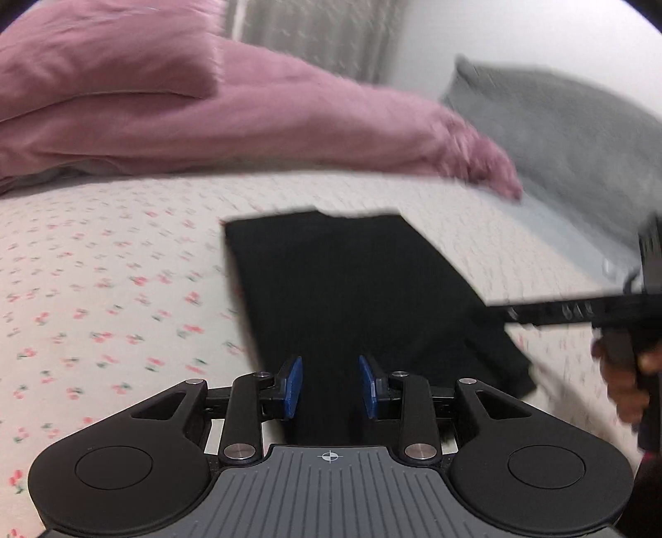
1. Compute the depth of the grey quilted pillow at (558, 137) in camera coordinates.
0.971 meters.
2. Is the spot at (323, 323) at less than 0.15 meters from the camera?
No.
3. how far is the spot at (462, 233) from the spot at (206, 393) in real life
0.537 meters.
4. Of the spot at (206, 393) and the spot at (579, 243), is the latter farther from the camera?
Yes.
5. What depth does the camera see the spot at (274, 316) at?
0.209 meters.
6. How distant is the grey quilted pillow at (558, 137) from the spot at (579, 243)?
0.572 meters.
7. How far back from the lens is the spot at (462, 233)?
0.529 meters.
